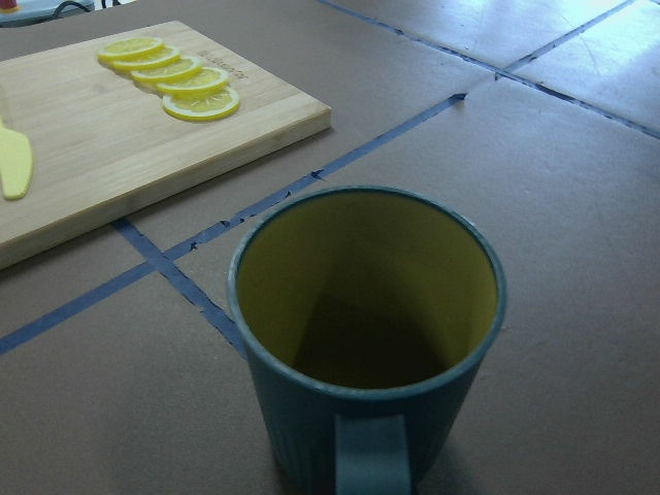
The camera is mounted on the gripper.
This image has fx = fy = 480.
The distance from the camera to point [530, 345] is 9.8 inches.
The distance from the camera to point [202, 87] is 14.9 inches.
The distance from the camera to point [491, 33] is 22.6 inches.
